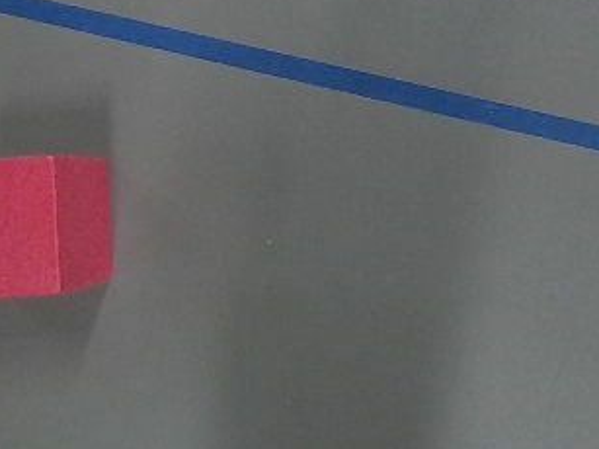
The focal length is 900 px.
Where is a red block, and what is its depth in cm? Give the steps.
Location: (20, 223)
Opposite edges: (16, 159), (21, 295)
Size in pixels = sqrt((21 - 16)^2 + (295 - 159)^2) = 136 px
Actual size ≈ 4.9 cm
Depth = focal length * actual size / size in pixels = 900 * 4.9 / 136 = 32.4 cm
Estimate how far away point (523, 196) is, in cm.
36.9
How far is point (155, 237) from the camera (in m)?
0.38
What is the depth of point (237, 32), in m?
0.38
